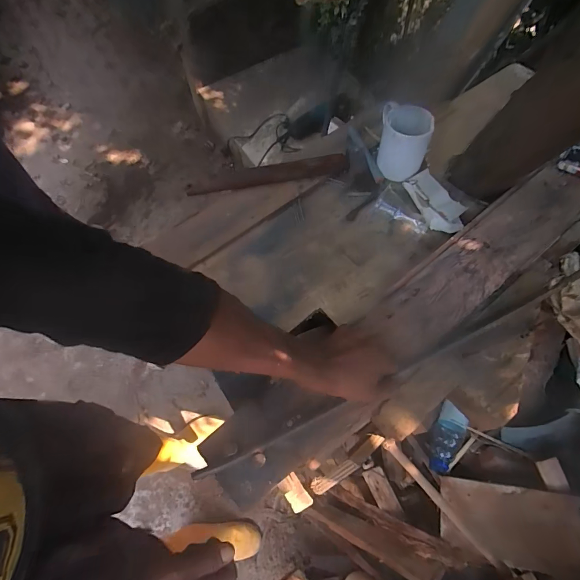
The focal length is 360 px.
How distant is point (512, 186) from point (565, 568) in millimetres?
695

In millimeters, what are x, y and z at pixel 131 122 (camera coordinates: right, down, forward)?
(-746, -785, 1762)

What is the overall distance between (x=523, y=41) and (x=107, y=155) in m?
1.577

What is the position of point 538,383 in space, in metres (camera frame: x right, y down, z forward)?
(0.559, 0.212, 0.779)

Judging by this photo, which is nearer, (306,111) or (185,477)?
(185,477)

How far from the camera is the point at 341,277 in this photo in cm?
58.6

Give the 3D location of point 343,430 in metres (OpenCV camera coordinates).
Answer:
(0.068, 0.181, 0.446)

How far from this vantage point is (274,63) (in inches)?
60.82

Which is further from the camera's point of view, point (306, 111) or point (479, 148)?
point (306, 111)

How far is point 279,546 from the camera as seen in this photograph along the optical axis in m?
0.986

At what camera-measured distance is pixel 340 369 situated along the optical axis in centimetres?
39.7

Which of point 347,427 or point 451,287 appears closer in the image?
point 347,427

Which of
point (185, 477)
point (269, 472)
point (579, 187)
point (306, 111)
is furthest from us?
point (306, 111)

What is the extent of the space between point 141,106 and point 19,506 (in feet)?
6.299

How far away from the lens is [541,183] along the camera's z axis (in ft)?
2.009

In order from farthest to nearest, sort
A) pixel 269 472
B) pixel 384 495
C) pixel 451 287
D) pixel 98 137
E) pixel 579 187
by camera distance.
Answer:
pixel 98 137 → pixel 384 495 → pixel 579 187 → pixel 451 287 → pixel 269 472

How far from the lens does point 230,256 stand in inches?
23.51

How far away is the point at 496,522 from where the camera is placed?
0.668 m

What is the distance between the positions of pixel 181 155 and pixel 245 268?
1.187 meters

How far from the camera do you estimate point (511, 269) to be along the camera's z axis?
1.787 ft

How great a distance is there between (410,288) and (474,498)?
502 millimetres

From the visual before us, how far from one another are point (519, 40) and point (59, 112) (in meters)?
1.835

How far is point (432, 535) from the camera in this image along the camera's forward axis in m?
0.725
